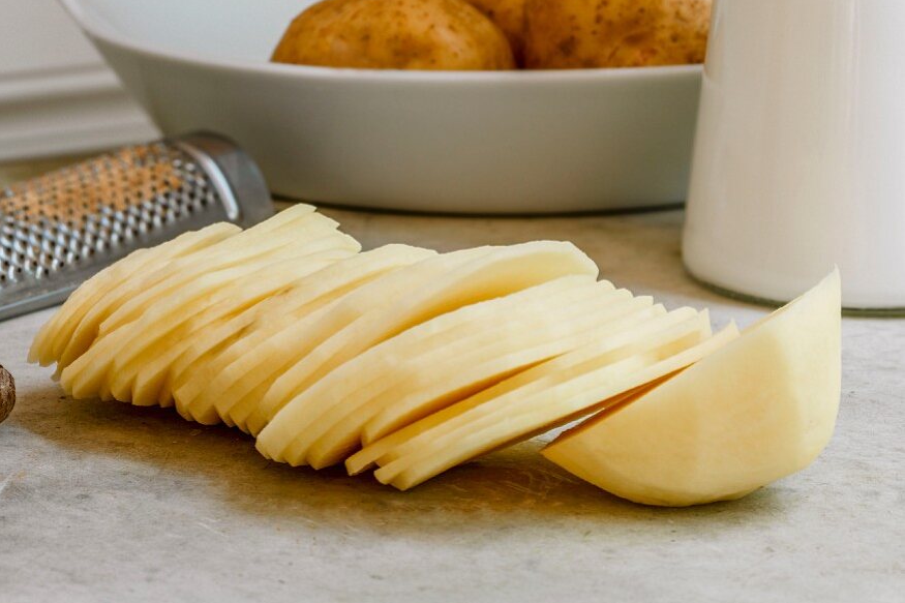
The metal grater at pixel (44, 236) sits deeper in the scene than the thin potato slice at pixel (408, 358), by 168 millimetres.
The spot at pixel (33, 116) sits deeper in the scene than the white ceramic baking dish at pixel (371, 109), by 199 millimetres.
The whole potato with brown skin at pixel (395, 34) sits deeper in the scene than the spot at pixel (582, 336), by 209 millimetres.
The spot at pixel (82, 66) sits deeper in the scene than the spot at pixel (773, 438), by 419 millimetres.
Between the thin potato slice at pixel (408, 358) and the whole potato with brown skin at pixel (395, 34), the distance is 227 millimetres.
